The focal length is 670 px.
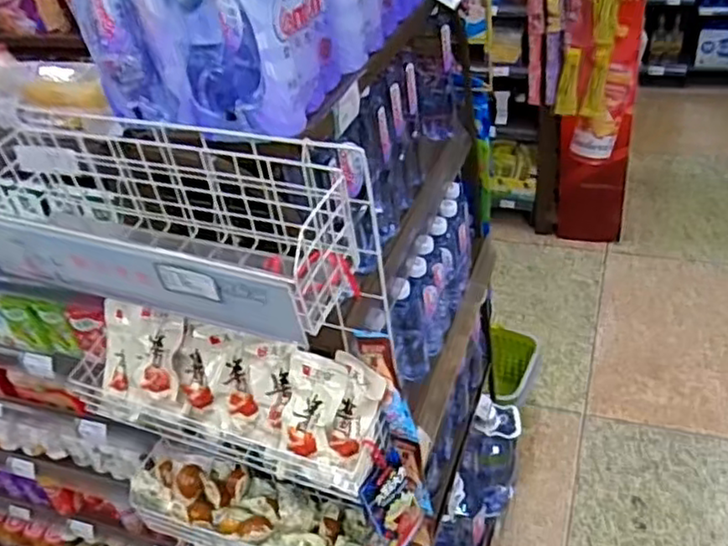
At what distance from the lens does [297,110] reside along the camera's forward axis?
2.094ft

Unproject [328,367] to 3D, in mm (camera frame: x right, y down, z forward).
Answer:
(-39, 105, 754)

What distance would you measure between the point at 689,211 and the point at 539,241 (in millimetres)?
590

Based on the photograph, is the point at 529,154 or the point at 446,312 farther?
the point at 529,154

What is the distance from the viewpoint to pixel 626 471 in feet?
5.920

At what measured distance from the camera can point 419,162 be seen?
1.050 meters

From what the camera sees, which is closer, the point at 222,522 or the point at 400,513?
the point at 400,513

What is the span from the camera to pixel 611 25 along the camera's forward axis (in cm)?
201.2

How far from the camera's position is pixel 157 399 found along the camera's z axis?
822 millimetres

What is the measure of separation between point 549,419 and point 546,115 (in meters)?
1.042

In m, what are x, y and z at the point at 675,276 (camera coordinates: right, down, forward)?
(1.095, 0.013, 2.330)

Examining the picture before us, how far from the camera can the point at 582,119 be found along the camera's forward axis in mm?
2258

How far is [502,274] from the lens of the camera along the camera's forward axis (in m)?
2.506

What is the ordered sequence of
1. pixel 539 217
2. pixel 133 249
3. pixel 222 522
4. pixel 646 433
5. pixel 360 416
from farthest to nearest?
pixel 539 217 → pixel 646 433 → pixel 222 522 → pixel 360 416 → pixel 133 249

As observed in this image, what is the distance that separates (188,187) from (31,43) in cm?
55.6

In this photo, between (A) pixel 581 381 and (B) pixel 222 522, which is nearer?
(B) pixel 222 522

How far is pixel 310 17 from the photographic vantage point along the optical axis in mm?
656

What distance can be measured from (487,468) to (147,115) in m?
1.142

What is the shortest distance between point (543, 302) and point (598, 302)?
18.7 cm

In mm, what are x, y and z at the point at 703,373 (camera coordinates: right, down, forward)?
(1033, 305, 2015)

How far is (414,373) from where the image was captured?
3.449 ft

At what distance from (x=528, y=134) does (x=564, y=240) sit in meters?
0.428

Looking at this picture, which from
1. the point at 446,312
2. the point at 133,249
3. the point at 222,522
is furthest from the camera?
the point at 446,312
